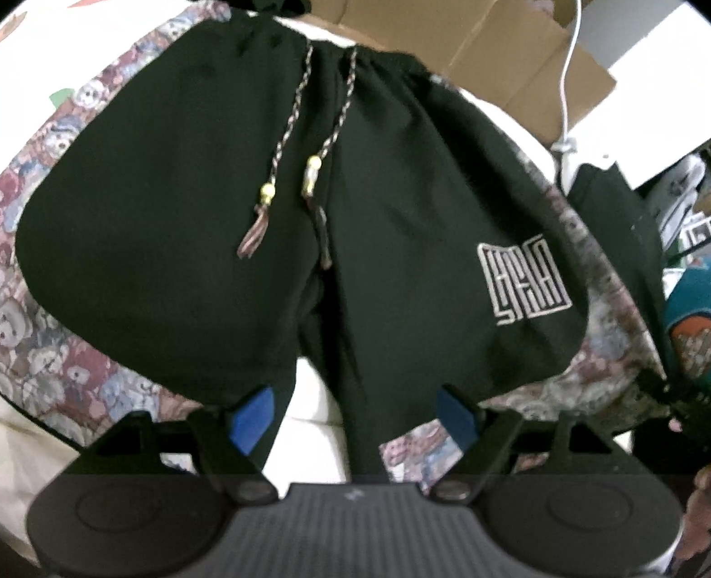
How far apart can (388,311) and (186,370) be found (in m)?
0.143

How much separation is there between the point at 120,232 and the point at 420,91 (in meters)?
0.360

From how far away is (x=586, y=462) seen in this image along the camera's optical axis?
5.8cm

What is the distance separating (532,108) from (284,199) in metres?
0.475

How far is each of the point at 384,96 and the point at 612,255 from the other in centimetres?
35.5

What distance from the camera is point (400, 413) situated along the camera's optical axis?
8.41 inches

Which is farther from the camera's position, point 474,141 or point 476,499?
point 474,141

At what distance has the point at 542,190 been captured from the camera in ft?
0.967

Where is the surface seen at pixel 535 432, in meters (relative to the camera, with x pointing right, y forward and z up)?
(0.054, 0.082, -0.042)

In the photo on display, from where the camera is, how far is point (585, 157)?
16.97 inches

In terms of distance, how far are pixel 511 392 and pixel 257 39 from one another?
456 millimetres

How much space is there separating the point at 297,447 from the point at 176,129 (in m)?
0.269

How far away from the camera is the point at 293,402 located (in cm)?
20.1

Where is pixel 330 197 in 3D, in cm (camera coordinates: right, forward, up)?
(-1.9, 25.7, 7.2)

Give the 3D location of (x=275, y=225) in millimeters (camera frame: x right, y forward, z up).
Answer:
(-59, 239, 47)

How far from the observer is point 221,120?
0.252 metres

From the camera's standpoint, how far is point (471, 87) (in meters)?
0.477

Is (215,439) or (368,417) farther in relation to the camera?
(368,417)

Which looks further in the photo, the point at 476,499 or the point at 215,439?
the point at 215,439

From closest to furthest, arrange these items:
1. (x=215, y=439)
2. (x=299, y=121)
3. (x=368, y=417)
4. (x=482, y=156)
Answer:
(x=215, y=439) → (x=368, y=417) → (x=299, y=121) → (x=482, y=156)

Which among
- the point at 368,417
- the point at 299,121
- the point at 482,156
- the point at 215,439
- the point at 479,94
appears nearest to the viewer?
the point at 215,439

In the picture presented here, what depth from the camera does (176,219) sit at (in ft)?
0.699

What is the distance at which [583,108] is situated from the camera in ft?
1.313
